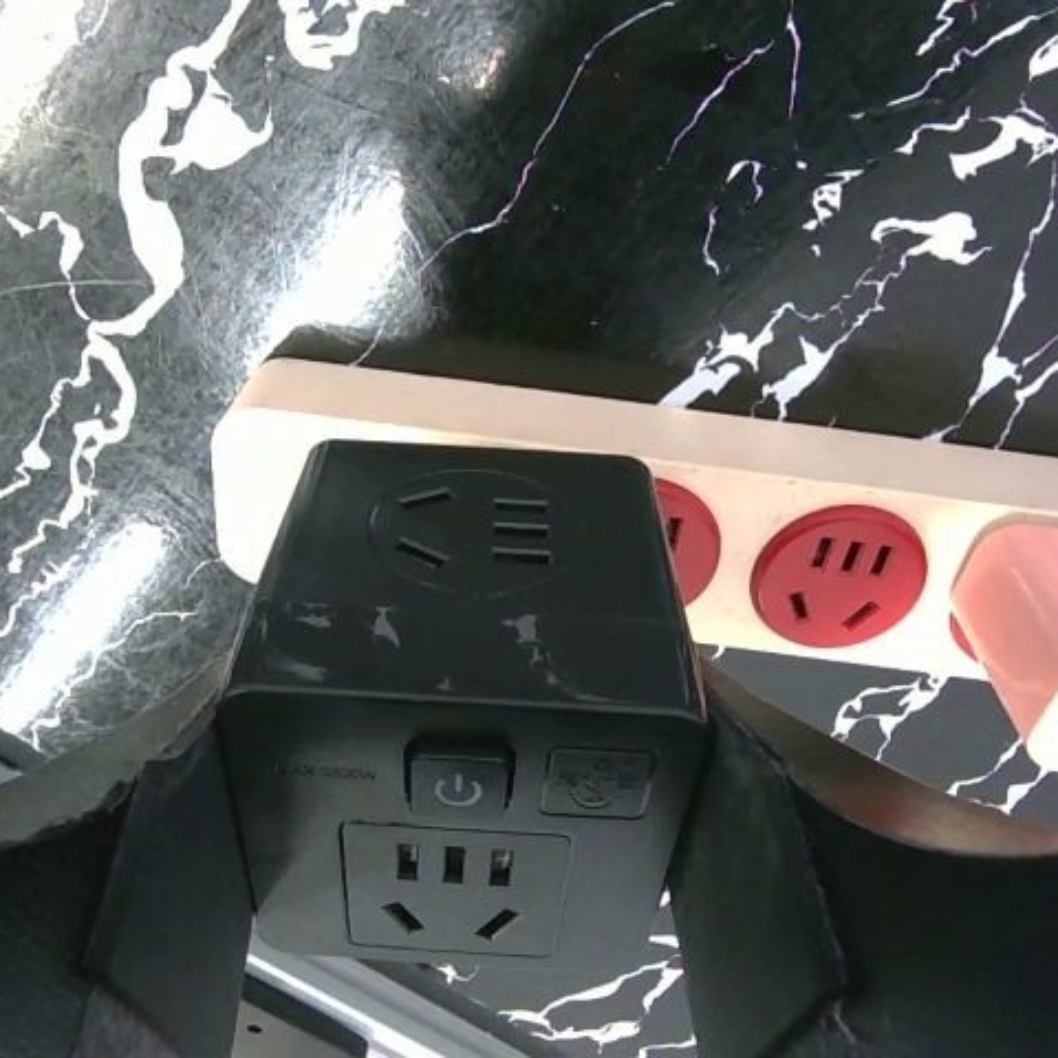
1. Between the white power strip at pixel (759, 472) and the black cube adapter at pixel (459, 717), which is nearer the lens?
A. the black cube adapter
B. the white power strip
A
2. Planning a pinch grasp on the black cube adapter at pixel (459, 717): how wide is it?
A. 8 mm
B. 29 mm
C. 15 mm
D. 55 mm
D
